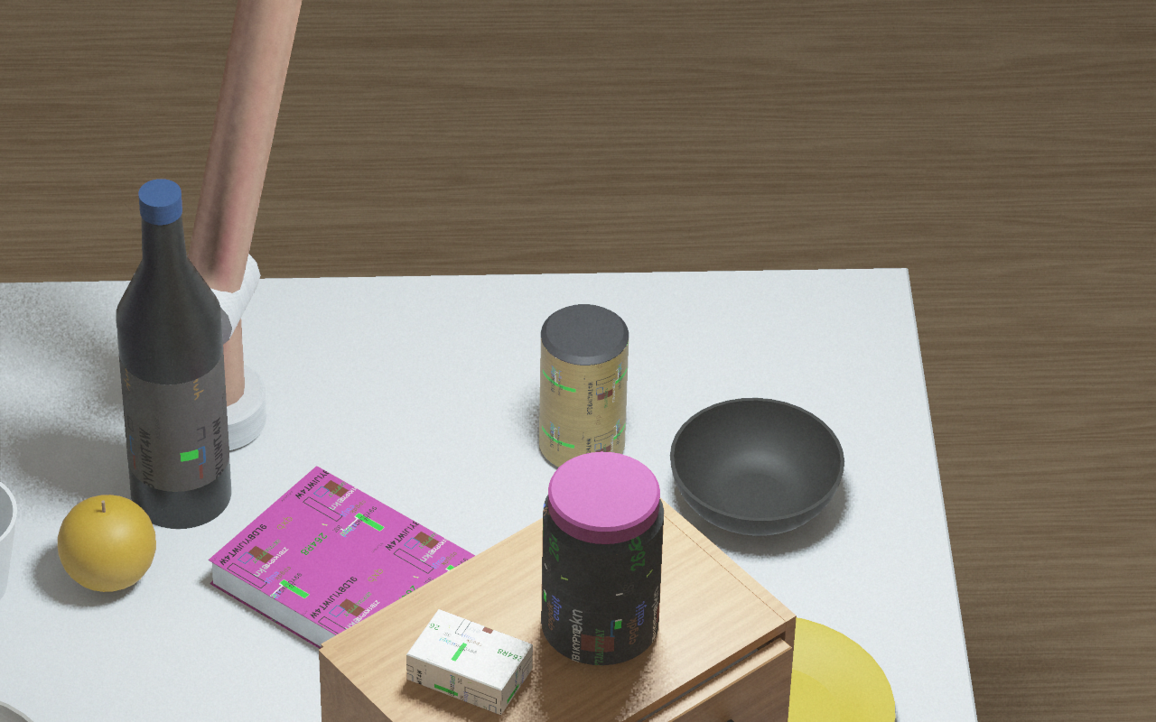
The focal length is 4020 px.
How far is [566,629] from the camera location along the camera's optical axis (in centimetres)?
252.5

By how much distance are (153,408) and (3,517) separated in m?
0.140

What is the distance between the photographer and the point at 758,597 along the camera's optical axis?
2.591 m

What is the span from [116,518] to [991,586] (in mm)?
1456

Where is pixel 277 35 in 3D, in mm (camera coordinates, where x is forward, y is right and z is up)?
(2786, -208, 226)

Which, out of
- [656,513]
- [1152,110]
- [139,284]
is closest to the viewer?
[656,513]

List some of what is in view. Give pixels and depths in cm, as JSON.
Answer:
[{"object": "book", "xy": [329, 558], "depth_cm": 295.3}, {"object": "can", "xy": [582, 383], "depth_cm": 298.7}]

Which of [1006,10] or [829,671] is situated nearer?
[829,671]

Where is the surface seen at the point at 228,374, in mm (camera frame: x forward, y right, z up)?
(3033, -264, -10)

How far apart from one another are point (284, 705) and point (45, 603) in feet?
0.672

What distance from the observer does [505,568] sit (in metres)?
2.606

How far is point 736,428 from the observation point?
306.2 cm

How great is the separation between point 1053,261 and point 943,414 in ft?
0.943

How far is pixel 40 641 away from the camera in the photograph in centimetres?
292.3

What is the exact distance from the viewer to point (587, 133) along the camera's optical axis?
183.99 inches

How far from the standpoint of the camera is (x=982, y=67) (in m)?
4.774

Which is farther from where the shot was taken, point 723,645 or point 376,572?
point 376,572

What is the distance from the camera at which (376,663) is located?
254.4 centimetres
